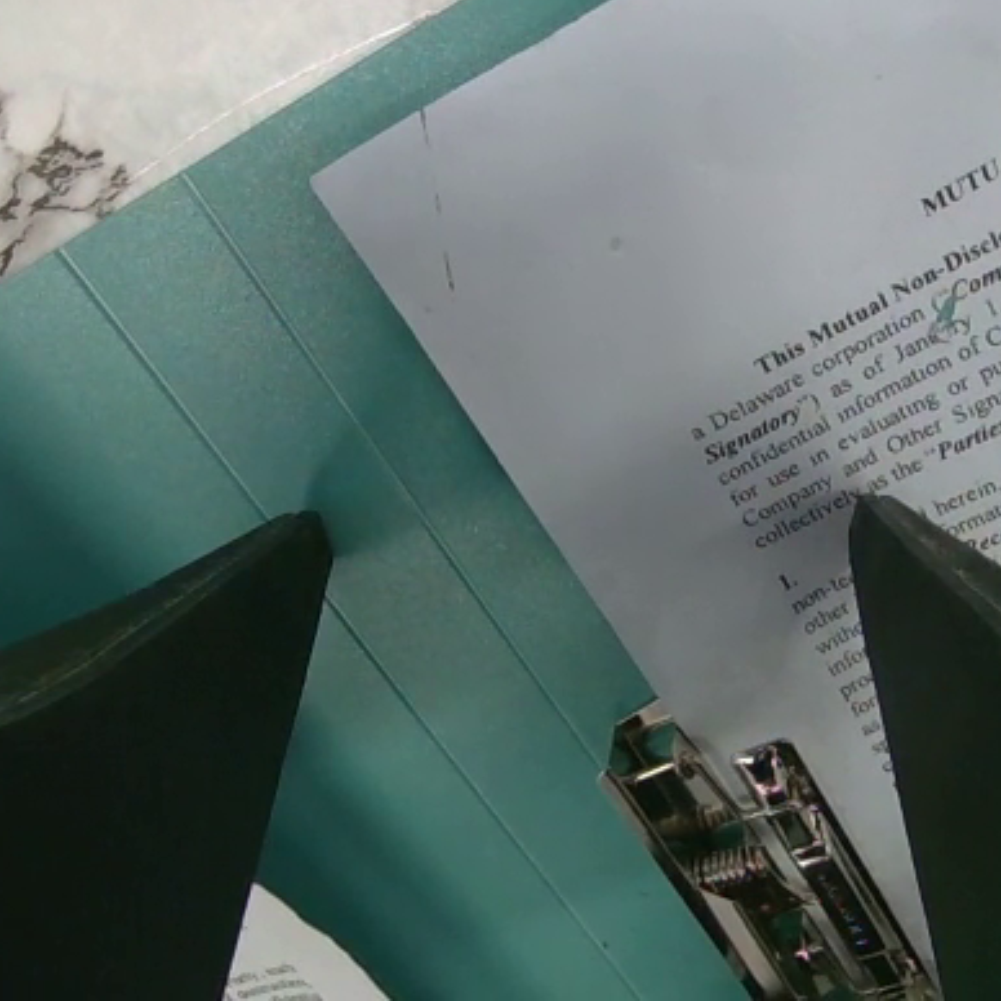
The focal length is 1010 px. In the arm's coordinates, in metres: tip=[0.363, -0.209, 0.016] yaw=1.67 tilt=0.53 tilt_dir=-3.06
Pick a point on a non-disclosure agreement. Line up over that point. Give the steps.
Non-disclosure agreement: pixel (881, 202)
Where the gripper would land: (585, 521)
Gap right in the image ~ 0.039 m
Gap up in the image ~ 0.046 m
Image right, in the arm's axes = (cos(yaw), sin(yaw)) = (cos(1.67), sin(1.67)) = (-0.099, 0.995)
Image up, in the arm's axes = (-sin(yaw), cos(yaw)) = (-0.995, -0.099)
Move = gap right * image right + gap up * image up = 0.039 * (-0.099, 0.995) + 0.046 * (-0.995, -0.099) = (-0.050, 0.034) m
Goal = tip + move = (0.363, -0.209) + (-0.050, 0.034) = (0.313, -0.175) m
Distance to move = sqrt((-0.050)**2 + 0.034**2) = 0.060 m
Lined up before the move (within 0.02 m)? 0.060 >= 0.02, so no
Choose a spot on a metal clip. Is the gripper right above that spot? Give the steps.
Metal clip: pixel (764, 873)
Where the gripper would land: (585, 521)
Gap right in the image ~ 0.028 m
Gap up in the image ~ -0.067 m
Image right, in the arm's axes = (cos(yaw), sin(yaw)) = (cos(1.67), sin(1.67)) = (-0.099, 0.995)
Image up, in the arm's axes = (-sin(yaw), cos(yaw)) = (-0.995, -0.099)
Move = gap right * image right + gap up * image up = 0.028 * (-0.099, 0.995) + (-0.067) * (-0.995, -0.099) = (0.064, 0.034) m
Goal = tip + move = (0.363, -0.209) + (0.064, 0.034) = (0.427, -0.175) m
Distance to move = sqrt(0.064**2 + 0.034**2) = 0.072 m
Lined up (within 0.02 m)? 0.072 >= 0.02, so no
